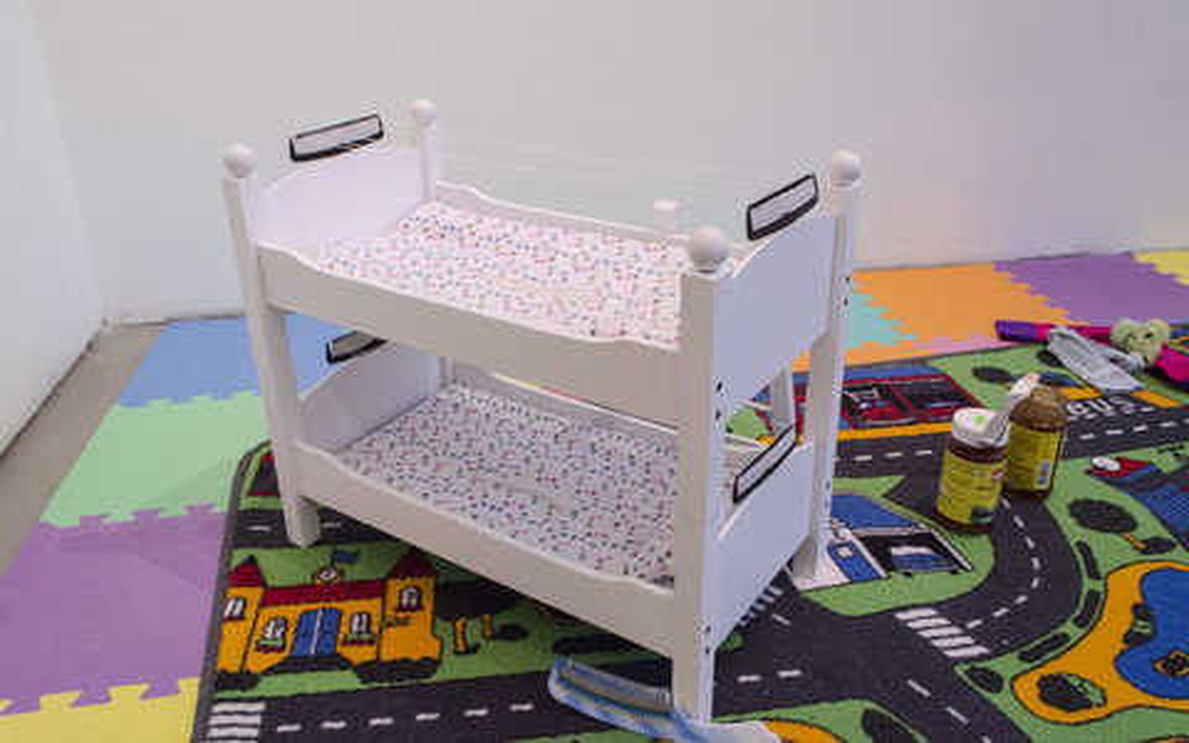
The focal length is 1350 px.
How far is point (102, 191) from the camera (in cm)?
207.2
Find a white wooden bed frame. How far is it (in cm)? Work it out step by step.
Location: (573, 365)
Edge pixels: (241, 281), (831, 479)
Size in the image = sqrt((831 - 241)**2 + (479 - 281)**2) = 622 px
True size ~ 61.7 cm
Distance = focal length * true size / size in the image = 1350 * 61.7 / 622 = 133.9 cm
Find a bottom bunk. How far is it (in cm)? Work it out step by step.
Location: (538, 489)
Edge pixels: (305, 419), (781, 563)
Size in the image = sqrt((781 - 305)**2 + (563 - 419)**2) = 497 px
True size ~ 55.1 cm
Distance = focal length * true size / size in the image = 1350 * 55.1 / 497 = 149.7 cm
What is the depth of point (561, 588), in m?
1.34
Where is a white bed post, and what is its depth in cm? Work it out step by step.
Location: (699, 476)
Edge pixels: (689, 714), (704, 229)
Size in the image = sqrt((704 - 689)**2 + (714 - 229)**2) = 485 px
True size ~ 43.2 cm
Distance = focal length * true size / size in the image = 1350 * 43.2 / 485 = 120.2 cm
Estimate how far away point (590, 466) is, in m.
1.54
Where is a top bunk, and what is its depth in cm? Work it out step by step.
Location: (528, 276)
Edge pixels: (241, 226), (826, 325)
Size in the image = sqrt((826 - 241)**2 + (325 - 226)**2) = 593 px
True size ~ 61.2 cm
Distance = focal length * true size / size in the image = 1350 * 61.2 / 593 = 139.3 cm
